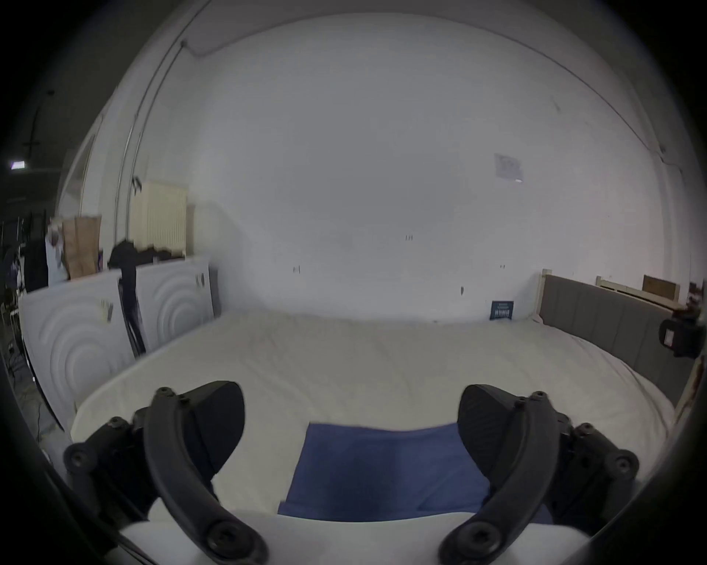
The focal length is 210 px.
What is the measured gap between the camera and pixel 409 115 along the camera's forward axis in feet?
3.187

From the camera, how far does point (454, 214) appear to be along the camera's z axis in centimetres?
106.2

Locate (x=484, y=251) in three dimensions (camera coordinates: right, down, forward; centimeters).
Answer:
(76.8, -18.9, 107.6)

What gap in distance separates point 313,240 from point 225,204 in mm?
709

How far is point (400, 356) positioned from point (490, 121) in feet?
5.018

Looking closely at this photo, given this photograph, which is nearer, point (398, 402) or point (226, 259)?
point (398, 402)

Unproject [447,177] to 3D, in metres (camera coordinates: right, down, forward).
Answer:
(0.537, -0.609, 1.026)

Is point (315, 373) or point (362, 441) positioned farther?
point (315, 373)

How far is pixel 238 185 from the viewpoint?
1164 millimetres

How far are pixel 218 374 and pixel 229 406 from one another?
64.4 cm

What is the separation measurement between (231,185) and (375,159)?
962 mm

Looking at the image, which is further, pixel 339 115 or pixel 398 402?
pixel 339 115

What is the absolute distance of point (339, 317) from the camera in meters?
1.229

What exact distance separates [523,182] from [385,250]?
105.3 cm

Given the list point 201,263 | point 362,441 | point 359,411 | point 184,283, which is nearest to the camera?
point 362,441

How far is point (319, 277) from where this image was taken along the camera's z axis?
120.5cm

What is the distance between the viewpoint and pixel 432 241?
110.3 centimetres

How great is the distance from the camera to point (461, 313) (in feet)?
3.769

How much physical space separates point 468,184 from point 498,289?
661 millimetres

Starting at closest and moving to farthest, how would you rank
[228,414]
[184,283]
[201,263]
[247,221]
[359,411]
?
[228,414] → [359,411] → [184,283] → [201,263] → [247,221]

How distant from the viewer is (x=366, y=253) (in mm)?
1153

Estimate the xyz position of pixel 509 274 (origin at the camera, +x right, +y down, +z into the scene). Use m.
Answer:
(0.970, -0.060, 1.075)

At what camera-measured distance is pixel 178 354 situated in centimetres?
59.2
